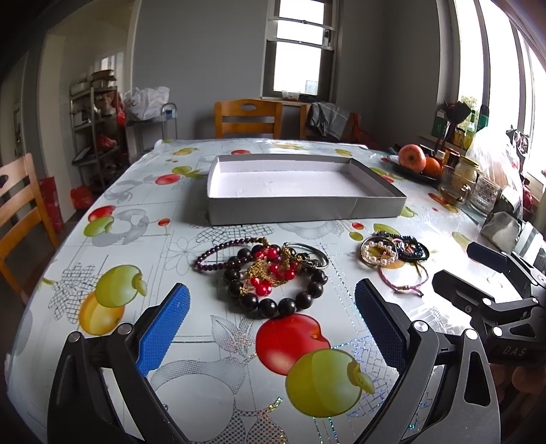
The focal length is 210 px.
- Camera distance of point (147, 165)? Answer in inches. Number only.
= 17.6
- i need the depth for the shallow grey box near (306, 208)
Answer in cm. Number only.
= 25.9
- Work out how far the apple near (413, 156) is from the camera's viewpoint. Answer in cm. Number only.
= 47.8
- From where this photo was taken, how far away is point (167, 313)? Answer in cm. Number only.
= 8.4
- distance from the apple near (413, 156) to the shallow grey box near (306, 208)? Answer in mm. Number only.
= 454
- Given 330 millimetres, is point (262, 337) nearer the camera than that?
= Yep
